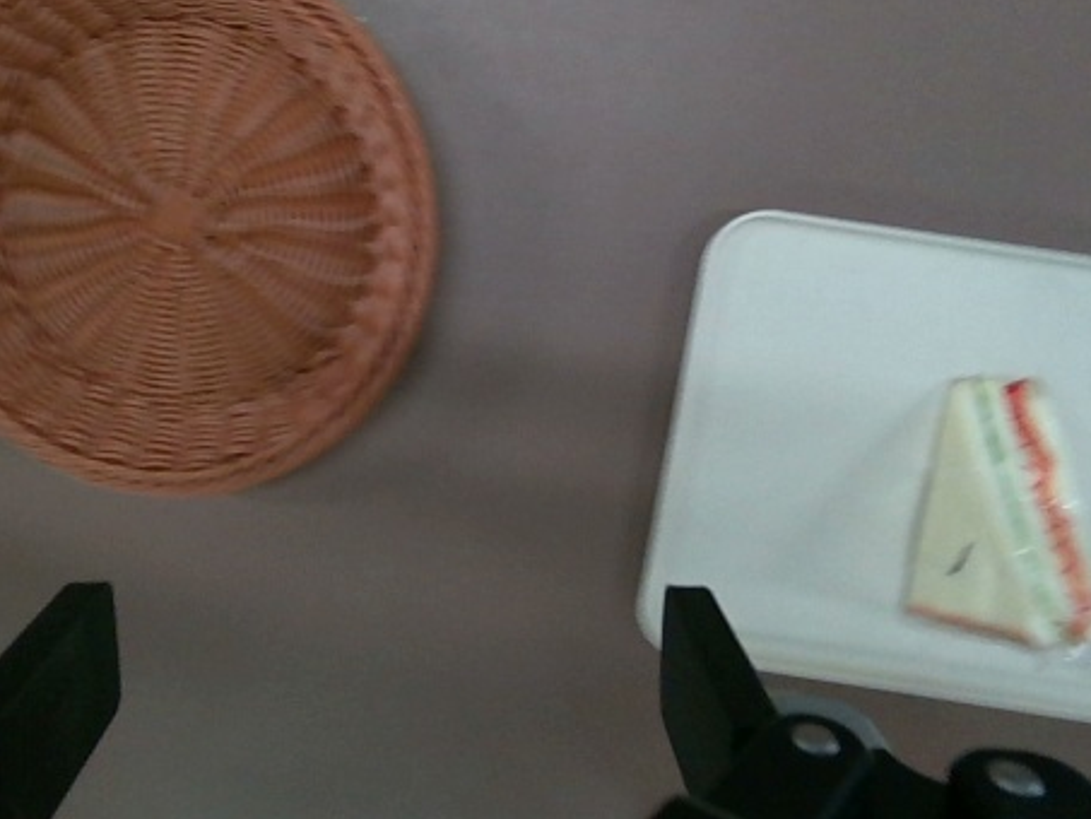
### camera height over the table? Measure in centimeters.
52.7

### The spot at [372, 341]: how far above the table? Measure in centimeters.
4.4

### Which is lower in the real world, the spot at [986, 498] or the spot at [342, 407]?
spot at [986, 498]

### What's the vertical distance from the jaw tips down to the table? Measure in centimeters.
37.4

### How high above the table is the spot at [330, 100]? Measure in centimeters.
1.7

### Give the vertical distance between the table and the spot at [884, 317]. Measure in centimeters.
0.0

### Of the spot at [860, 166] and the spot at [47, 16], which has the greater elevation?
spot at [47, 16]

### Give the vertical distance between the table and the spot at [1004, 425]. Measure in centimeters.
2.0

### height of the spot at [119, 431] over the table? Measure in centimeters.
3.3

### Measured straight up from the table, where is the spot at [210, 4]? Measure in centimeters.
2.8

